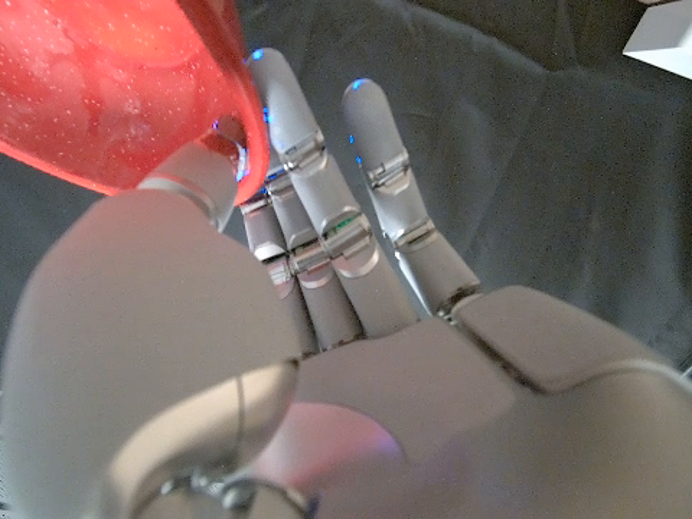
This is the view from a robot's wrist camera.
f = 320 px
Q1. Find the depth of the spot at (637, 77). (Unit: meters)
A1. About 0.428 meters.

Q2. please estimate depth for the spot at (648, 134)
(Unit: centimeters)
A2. About 44.7 centimeters.

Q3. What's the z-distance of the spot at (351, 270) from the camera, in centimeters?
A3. About 10.8 centimeters.

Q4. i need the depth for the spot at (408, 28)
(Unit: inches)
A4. About 14.7 inches.

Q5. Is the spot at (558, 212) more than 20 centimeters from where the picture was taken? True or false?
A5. True.

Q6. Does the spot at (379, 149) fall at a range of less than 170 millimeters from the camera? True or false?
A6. True.

